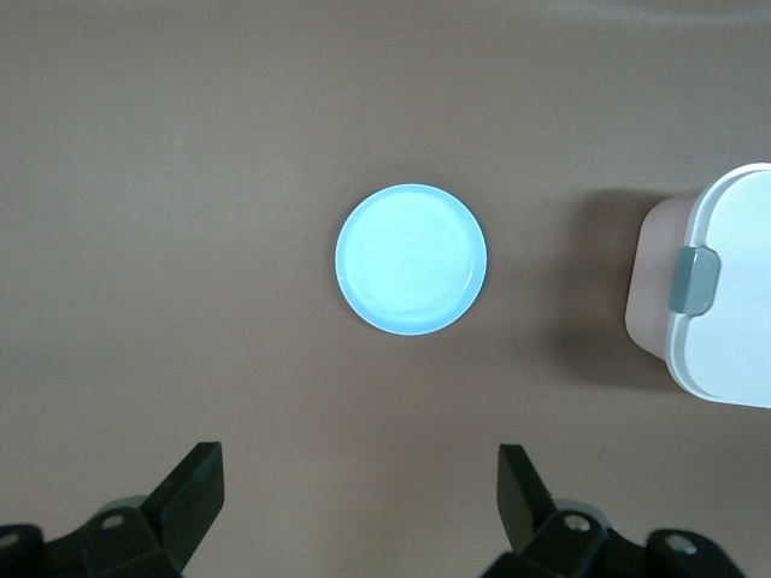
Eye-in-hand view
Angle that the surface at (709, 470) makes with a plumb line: 90°
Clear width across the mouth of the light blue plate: 17.1 centimeters
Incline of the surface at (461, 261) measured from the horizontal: 9°
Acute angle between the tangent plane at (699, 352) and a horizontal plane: 6°
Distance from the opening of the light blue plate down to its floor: 1.0 centimeters
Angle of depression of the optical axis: 83°
